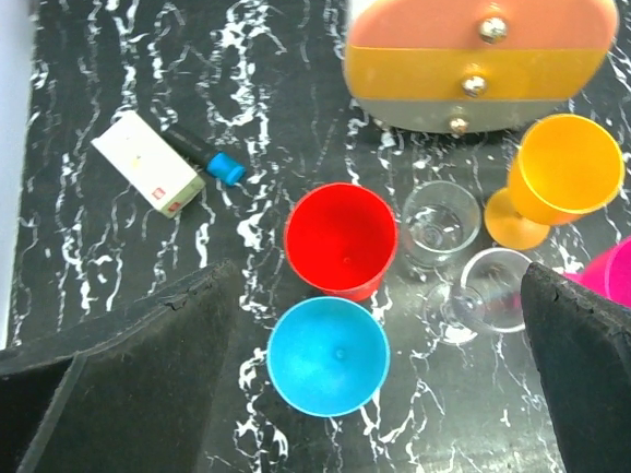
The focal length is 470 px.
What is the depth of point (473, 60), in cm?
40.1
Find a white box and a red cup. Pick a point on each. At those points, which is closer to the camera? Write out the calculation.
White box: at (155, 169), depth ≈ 50.1 cm
Red cup: at (342, 227), depth ≈ 41.8 cm
Compare the depths: 41.8 < 50.1
Answer: red cup
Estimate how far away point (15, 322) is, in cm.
49.1
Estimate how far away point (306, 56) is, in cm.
58.4
